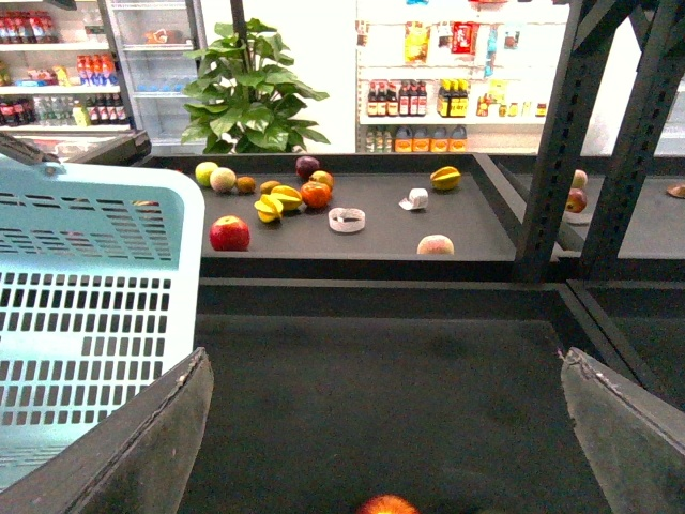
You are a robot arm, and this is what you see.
the depth at the spot at (505, 189) (m)?
Approx. 1.168 m
Does the gap between the lens and the spot at (347, 229) exceed 2 m?
No
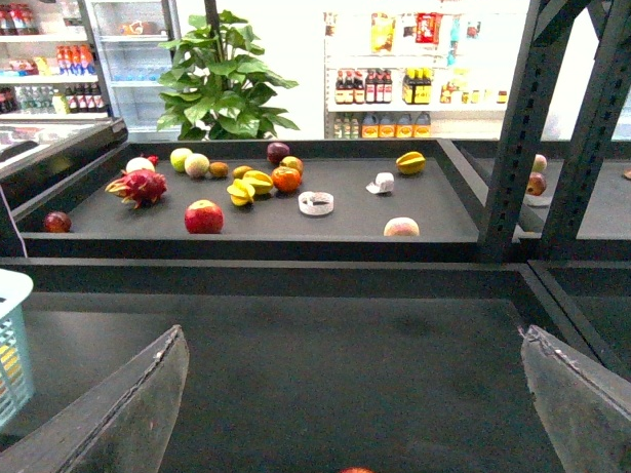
the depth at the spot at (580, 464) (m)?
Approx. 0.080 m
Does the gap between the lens and the spot at (213, 176) exceed 3.3 m?
No
